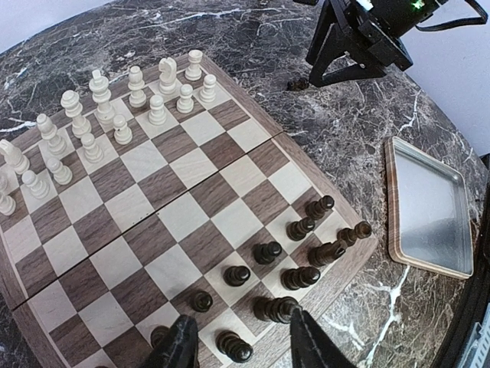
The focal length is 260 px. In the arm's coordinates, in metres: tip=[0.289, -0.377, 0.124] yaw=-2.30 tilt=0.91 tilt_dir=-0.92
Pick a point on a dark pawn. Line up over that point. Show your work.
Dark pawn: pixel (230, 344)
Spot straight below the gripper: (214, 317)
Gap right in the image ≈ 0.004 m
Gap up in the image ≈ -0.015 m
Image right, in the arm's axes = (cos(yaw), sin(yaw)) = (cos(-2.30), sin(-2.30)) = (-0.666, -0.746)
Image up, in the arm's axes = (-sin(yaw), cos(yaw)) = (0.746, -0.666)
Move = gap right * image right + gap up * image up = 0.004 * (-0.666, -0.746) + (-0.015) * (0.746, -0.666) = (-0.014, 0.007) m
Target = tip + move = (0.289, -0.377) + (-0.014, 0.007) = (0.275, -0.370) m
Length of the move = sqrt((-0.014)^2 + 0.007^2) = 0.016 m
Lined up before the move (within 0.02 m)? 0.016 < 0.02, so yes
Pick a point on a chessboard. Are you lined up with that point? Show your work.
Chessboard: pixel (106, 257)
Spot straight below the gripper: (214, 317)
Gap right in the image ≈ -0.080 m
Gap up in the image ≈ 0.037 m
Image right, in the arm's axes = (cos(yaw), sin(yaw)) = (cos(-2.30), sin(-2.30)) = (-0.666, -0.746)
Image up, in the arm's axes = (-sin(yaw), cos(yaw)) = (0.746, -0.666)
Move = gap right * image right + gap up * image up = -0.080 * (-0.666, -0.746) + 0.037 * (0.746, -0.666) = (0.081, 0.035) m
Target = tip + move = (0.289, -0.377) + (0.081, 0.035) = (0.370, -0.342) m
Length of the move = sqrt(0.081^2 + 0.035^2) = 0.088 m
Lined up (within 0.02 m)? 0.088 >= 0.02, so no
